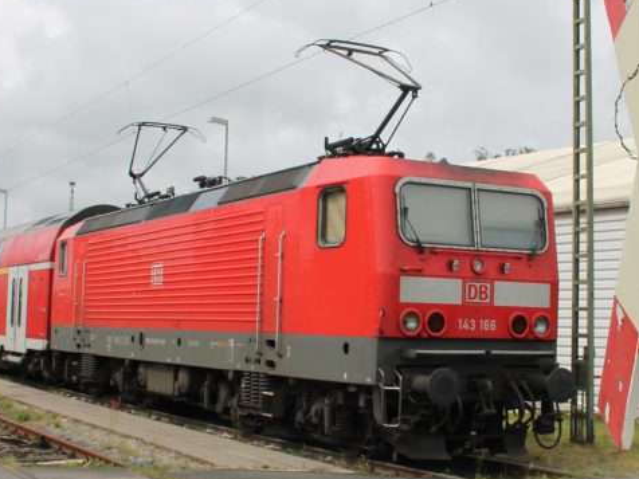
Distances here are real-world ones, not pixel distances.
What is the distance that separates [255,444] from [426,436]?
9.48 feet

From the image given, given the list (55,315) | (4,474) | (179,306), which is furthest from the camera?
(55,315)

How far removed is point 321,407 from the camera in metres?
12.5

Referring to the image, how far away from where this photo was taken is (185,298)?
52.2 ft

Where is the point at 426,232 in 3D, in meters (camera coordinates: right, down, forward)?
(1.15, -0.07, 11.53)

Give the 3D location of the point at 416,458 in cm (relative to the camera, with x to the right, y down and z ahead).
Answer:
(104, 235, 1152)

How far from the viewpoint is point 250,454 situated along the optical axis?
42.3 feet

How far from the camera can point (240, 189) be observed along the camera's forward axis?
14.6 meters

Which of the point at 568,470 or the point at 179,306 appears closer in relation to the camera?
the point at 568,470

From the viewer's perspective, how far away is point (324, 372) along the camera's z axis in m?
12.0

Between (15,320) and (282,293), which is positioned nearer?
(282,293)

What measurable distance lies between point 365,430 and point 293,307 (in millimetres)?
1644

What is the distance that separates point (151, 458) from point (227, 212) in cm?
379

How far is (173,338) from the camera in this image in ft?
53.4

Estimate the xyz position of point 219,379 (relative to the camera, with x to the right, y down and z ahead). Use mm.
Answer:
(-1400, 1976, 15505)

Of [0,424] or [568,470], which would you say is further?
[0,424]

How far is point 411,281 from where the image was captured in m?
11.3

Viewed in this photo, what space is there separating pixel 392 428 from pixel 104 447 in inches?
166

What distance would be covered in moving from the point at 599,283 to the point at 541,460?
789cm

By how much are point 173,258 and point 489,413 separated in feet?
21.7

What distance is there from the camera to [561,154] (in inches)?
1122

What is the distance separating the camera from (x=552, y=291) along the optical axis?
12.3 meters

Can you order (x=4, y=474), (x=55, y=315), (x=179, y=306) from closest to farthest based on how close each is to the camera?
(x=4, y=474), (x=179, y=306), (x=55, y=315)
